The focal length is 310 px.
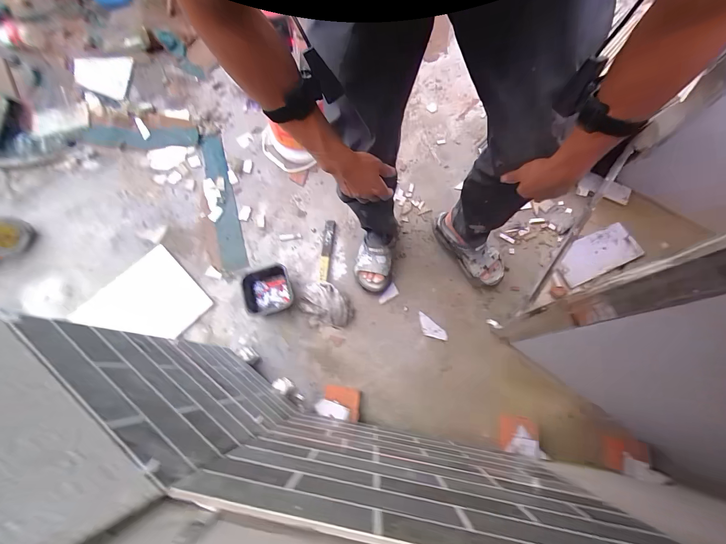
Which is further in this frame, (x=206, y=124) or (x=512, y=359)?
(x=206, y=124)

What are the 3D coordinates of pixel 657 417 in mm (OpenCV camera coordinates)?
(1008, 499, 1069)

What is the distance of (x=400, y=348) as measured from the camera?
3.375 ft

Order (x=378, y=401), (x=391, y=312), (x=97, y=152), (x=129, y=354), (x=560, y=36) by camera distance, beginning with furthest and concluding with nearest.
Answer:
1. (x=97, y=152)
2. (x=391, y=312)
3. (x=378, y=401)
4. (x=129, y=354)
5. (x=560, y=36)

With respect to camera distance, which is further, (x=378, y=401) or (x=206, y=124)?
(x=206, y=124)

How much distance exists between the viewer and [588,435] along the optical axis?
91.7cm

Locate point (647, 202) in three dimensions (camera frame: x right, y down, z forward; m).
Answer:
(1.097, -0.270, 1.205)

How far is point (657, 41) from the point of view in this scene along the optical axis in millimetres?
322

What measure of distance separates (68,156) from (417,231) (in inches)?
52.34

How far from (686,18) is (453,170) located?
95.5 cm

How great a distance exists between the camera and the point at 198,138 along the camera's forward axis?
4.076ft

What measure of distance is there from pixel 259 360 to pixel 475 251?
77.1 centimetres

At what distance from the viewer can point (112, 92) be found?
1.30 meters

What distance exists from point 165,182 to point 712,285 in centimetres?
146.0

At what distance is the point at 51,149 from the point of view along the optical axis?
3.810 feet

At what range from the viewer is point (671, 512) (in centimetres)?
87.5

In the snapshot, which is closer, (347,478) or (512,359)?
(347,478)

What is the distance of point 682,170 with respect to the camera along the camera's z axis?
3.263 feet

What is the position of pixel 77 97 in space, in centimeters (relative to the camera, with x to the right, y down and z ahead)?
(-116.1, -71.1, 127.2)

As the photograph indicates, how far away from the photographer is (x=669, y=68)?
32.0cm

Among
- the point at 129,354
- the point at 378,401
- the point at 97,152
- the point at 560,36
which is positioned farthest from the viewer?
the point at 97,152

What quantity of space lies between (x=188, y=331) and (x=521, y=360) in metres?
1.11

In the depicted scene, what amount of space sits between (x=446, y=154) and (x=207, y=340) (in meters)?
1.15
